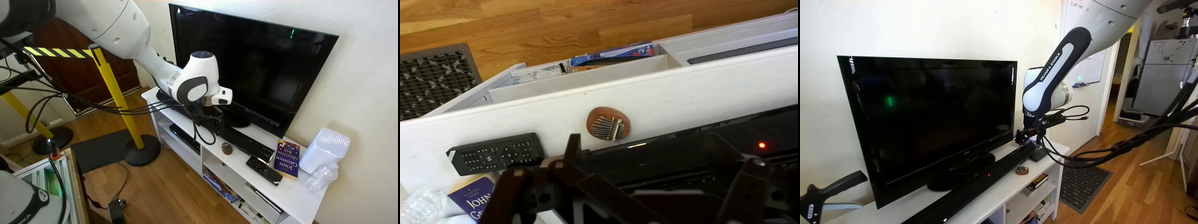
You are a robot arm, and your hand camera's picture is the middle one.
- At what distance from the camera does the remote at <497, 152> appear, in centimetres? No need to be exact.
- 38 centimetres
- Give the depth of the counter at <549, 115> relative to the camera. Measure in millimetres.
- 374 millimetres
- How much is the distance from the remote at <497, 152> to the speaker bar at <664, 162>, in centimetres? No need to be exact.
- 27 centimetres
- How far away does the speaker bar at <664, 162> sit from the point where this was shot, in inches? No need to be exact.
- 13 inches
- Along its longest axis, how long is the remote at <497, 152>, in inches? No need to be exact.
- 6 inches
